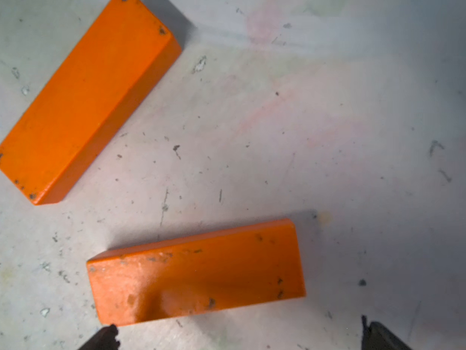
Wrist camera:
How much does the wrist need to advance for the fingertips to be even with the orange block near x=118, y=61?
5.1cm
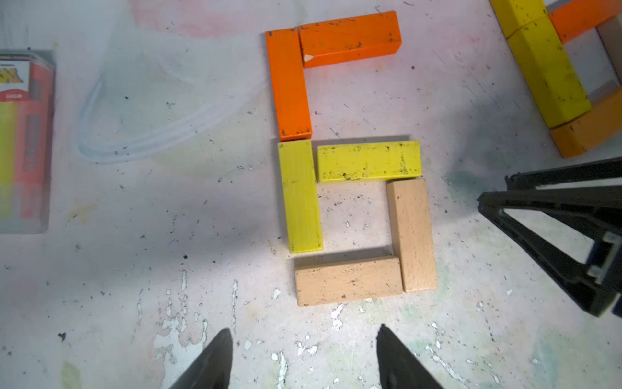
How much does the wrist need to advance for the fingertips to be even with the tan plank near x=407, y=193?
10.9cm
